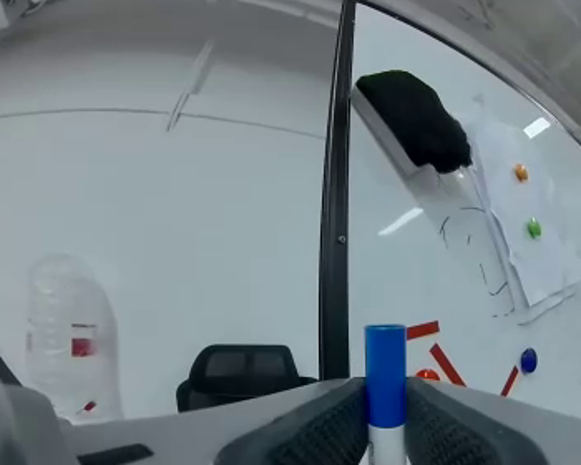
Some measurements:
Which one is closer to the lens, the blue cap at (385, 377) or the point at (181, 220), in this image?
The blue cap at (385, 377)
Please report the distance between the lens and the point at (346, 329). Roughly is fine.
Approximately 17 cm
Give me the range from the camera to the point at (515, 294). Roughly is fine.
Approximately 20 cm
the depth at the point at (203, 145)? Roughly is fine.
Approximately 126 cm
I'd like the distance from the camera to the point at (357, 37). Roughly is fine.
Approximately 31 cm
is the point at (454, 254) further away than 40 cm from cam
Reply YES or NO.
NO
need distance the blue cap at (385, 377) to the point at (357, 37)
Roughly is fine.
Approximately 41 cm
